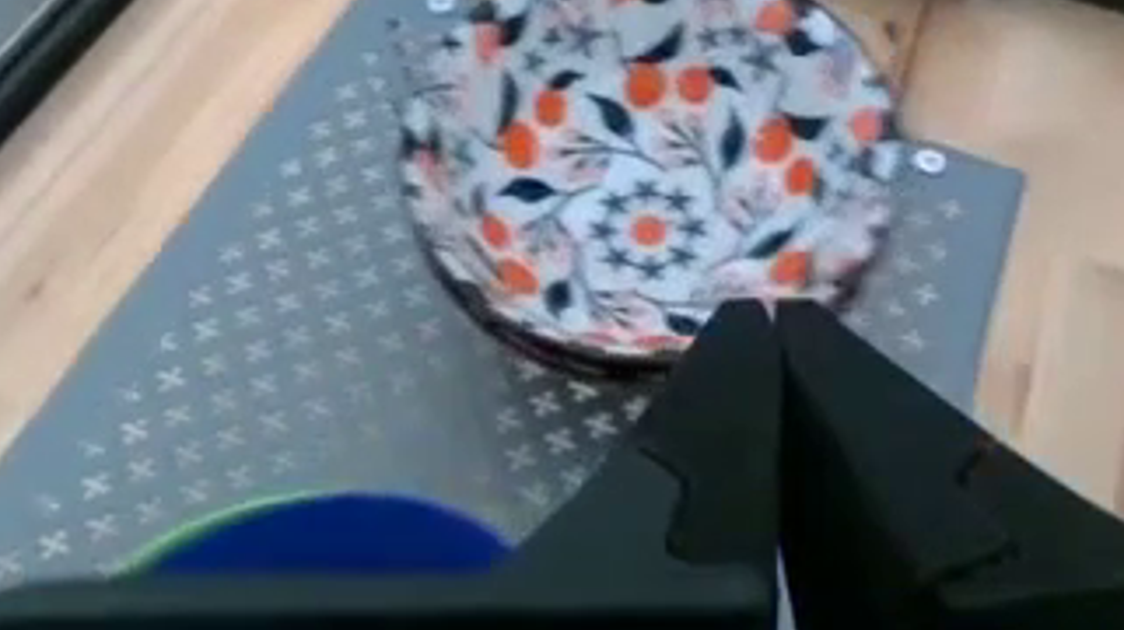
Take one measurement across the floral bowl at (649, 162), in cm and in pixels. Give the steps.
Real size ~ 11.9 cm
Edge pixels: (418, 230), (873, 69)
Size in pixels = sqrt((873 - 418)**2 + (230 - 69)**2) = 483 px
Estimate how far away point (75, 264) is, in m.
0.495
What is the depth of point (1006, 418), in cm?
47.6
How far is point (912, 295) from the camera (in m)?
0.331
